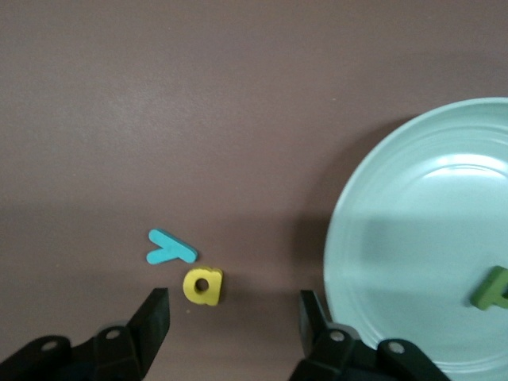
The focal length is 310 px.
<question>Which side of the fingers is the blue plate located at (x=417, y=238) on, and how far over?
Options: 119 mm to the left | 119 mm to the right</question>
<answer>119 mm to the right</answer>
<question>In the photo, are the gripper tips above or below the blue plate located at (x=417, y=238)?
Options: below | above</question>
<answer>below</answer>
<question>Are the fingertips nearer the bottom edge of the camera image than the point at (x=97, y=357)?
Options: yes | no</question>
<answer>no</answer>
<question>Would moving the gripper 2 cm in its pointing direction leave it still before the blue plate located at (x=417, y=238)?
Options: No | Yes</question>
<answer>Yes</answer>
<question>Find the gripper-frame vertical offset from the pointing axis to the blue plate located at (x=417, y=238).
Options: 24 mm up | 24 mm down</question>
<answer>24 mm up</answer>
